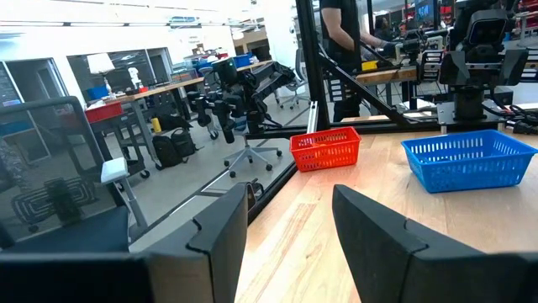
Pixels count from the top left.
How far is the blue basket at (473,160) from where the picture was taken in millimetres? Return JSON.
=> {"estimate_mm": 390}
Side offset from my fingertips to the blue basket at (473,160) in millimetres? Return JSON. Use signs: + is right.
=> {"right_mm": 286}
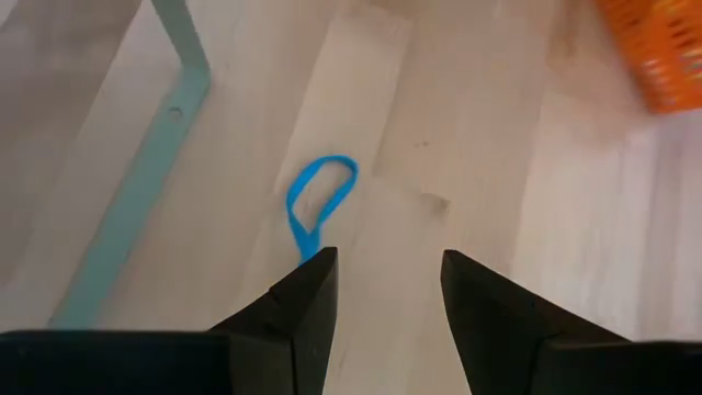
How far is the basket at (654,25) from where the picture was taken in millimetres? Return JSON.
=> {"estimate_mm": 232}
Side offset from my fingertips to the basket in millimetres? Return JSON. Use signs: + is right.
=> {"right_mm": 187}
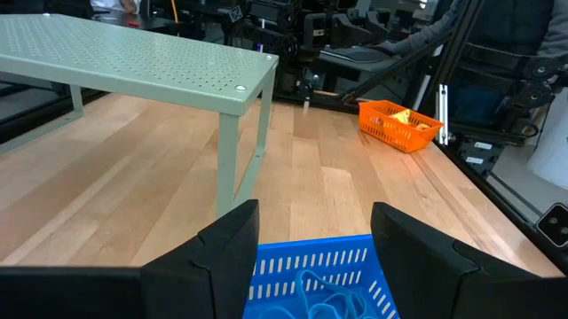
How far is the blue basket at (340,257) from where the picture was taken in millimetres? Return JSON.
=> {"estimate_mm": 267}
Side offset from my fingertips to the blue basket in millimetres? Return JSON. Positive means right.
=> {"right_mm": 40}
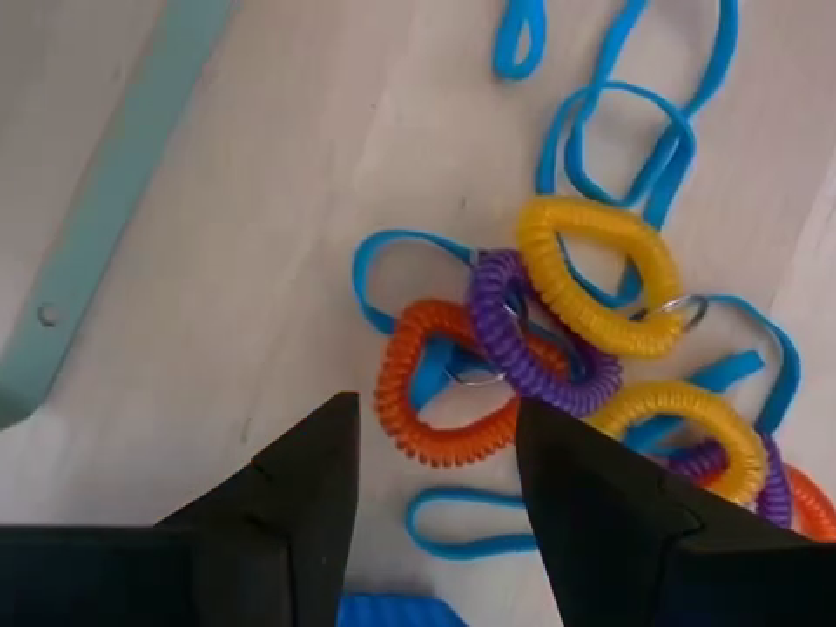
How far is the purple coil at (498,279) from where the picture was taken in millimetres? Return JSON.
=> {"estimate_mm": 156}
Side offset from my fingertips to the purple coil at (498,279) in millimetres? Return JSON. Count right as positive.
=> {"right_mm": 22}
